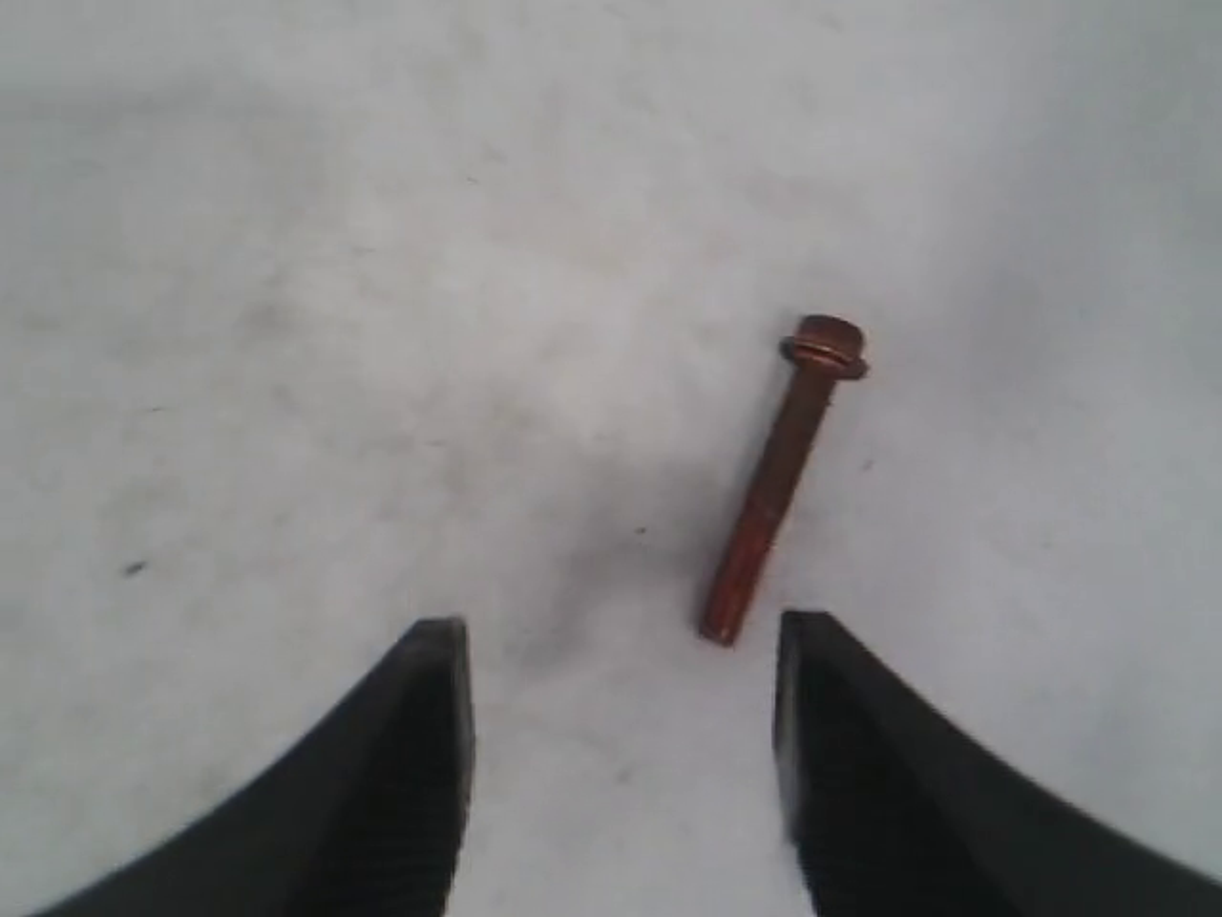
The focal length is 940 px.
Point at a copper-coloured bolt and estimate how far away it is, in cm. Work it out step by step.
Location: (778, 480)
Edges: (704, 599), (842, 320)
Size in pixels = sqrt((842 - 704)^2 + (599 - 320)^2) = 311 px
True size: about 6.2 cm
Distance from the camera = focal length * true size / size in pixels = 940 * 6.2 / 311 = 18.7 cm
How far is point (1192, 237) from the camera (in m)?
0.211
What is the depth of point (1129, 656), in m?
0.193
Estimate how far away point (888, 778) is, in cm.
7.9
